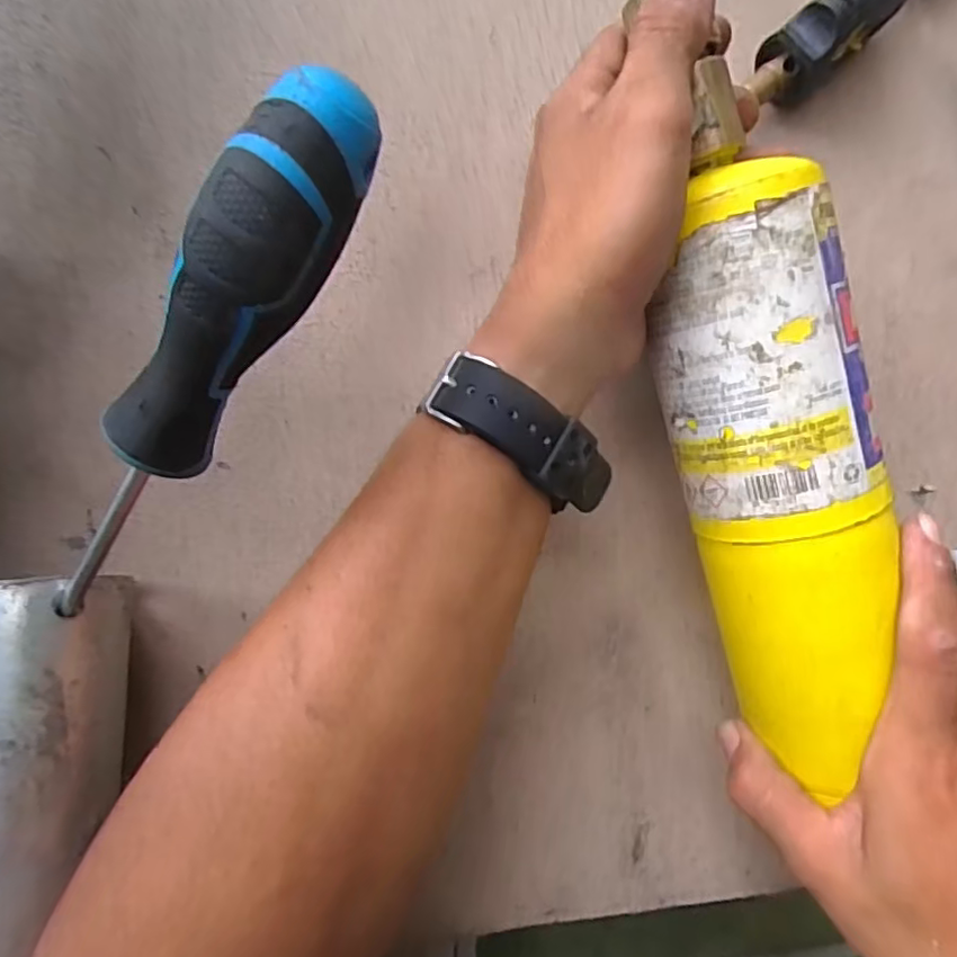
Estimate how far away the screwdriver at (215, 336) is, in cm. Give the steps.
Opposite edges: (344, 74), (72, 615)
Actual span parallel to the image plane ≈ 16.4 cm
Span in pixels = √((344 - 72)² + (615 - 74)²) = 606 px
Focal length ≈ 640 px
Depth = focal length × actual span / span in pixels = 640 × 16.4 / 606 = 17.3 cm
